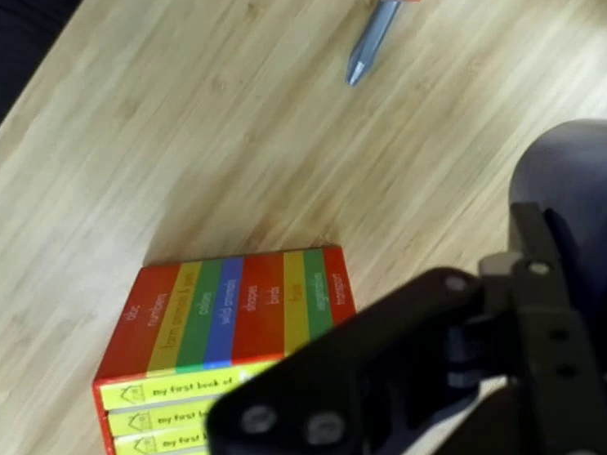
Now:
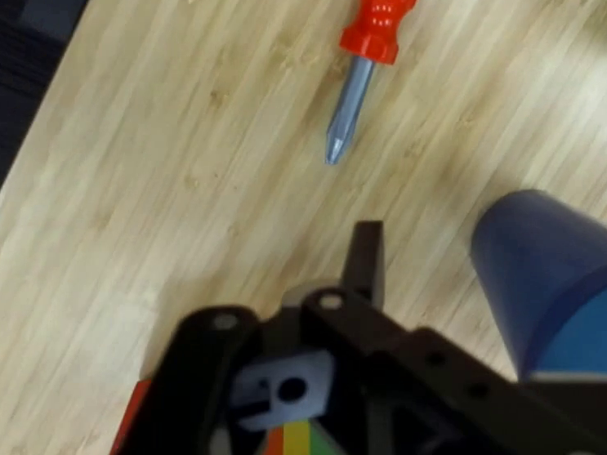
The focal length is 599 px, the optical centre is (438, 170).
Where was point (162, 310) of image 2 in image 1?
[173, 202]
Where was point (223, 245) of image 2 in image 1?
[238, 150]
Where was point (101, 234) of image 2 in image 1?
[127, 123]
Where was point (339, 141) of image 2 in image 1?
[361, 64]
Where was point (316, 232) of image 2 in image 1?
[325, 150]
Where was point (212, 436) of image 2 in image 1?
on the gripper
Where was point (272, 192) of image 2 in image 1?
[290, 106]
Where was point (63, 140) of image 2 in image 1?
[105, 27]
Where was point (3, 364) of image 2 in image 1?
[17, 235]
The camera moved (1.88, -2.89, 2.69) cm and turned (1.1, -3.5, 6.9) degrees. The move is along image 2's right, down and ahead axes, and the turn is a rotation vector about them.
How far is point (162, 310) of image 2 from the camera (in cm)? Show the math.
In image 1: (173, 202)
Lens distortion: small
Corrected for the turn = (173, 202) rotated by (-1.1, 3.5, -6.9) degrees = (221, 241)
Parallax in y = 241 − 310 = -69 px
Pixels from centre = 241 − 170 = 71 px
Depth = (focal length × move down − pixels from centre × move ahead) / parallax = (599 × (-2.89) − 71 × 2.69) / (-69) = (-1731.11 − 190.99) / (-69) = -1922.1 / (-69) = 27.9 cm
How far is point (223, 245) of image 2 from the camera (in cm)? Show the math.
In image 1: (238, 150)
Lens distortion: small
Corrected for the turn = (238, 150) rotated by (-1.1, 3.5, -6.9) degrees = (278, 183)
Parallax in y = 183 − 245 = -62 px
Pixels from centre = 183 − 170 = 13 px
Depth = (focal length × move down − pixels from centre × move ahead) / parallax = (599 × (-2.89) − 13 × 2.69) / (-62) = (-1731.11 − 34.97) / (-62) = -1766.08 / (-62) = 28.5 cm
